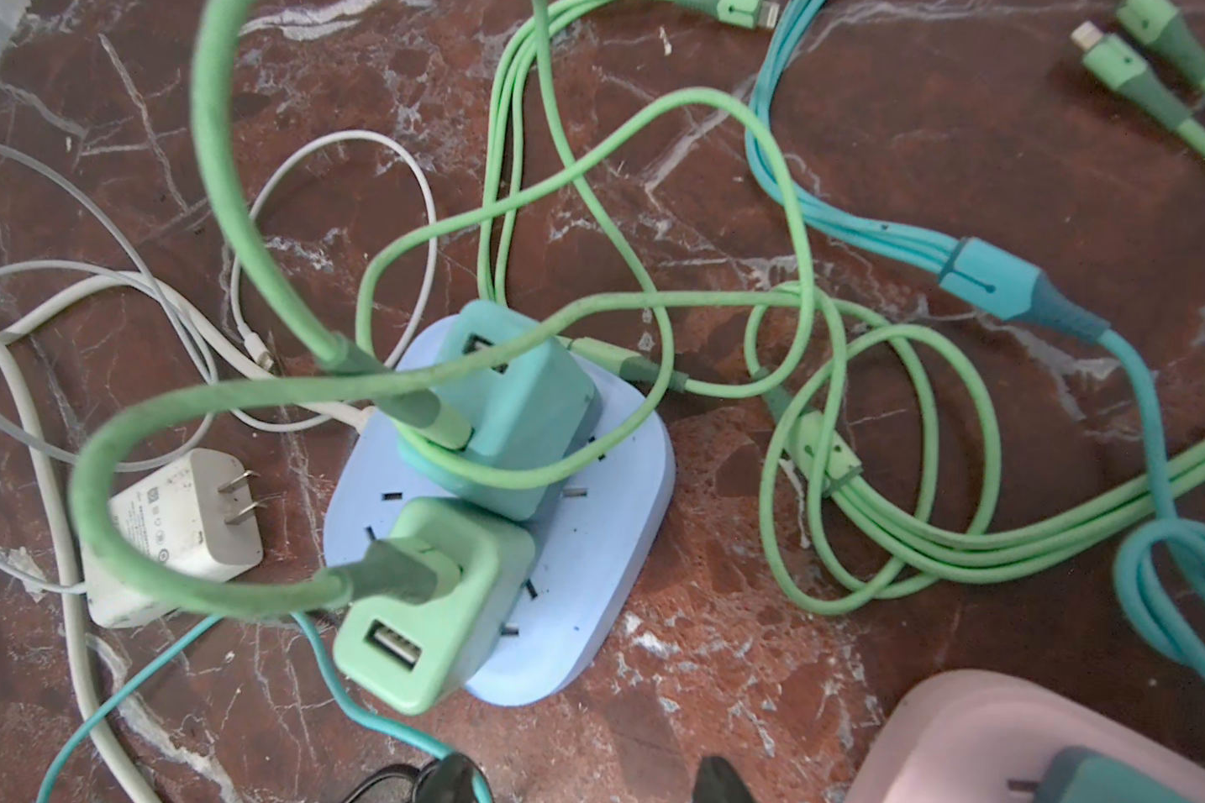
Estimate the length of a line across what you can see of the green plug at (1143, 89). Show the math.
True size ≈ 3.9 cm
Opposite edges: (1077, 28), (1181, 124)
Apparent size = sqrt((1181 - 1077)^2 + (124 - 28)^2) = 142 px
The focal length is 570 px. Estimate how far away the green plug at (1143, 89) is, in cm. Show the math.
Distance = focal length * true size / apparent size = 570 * 3.9 / 142 = 15.7 cm
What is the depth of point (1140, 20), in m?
0.17
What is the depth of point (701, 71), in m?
0.21
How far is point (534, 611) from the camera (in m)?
0.16
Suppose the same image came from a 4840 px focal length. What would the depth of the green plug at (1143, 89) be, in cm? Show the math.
Distance = focal length * true size / apparent size = 4840 * 3.9 / 142 = 132.9 cm
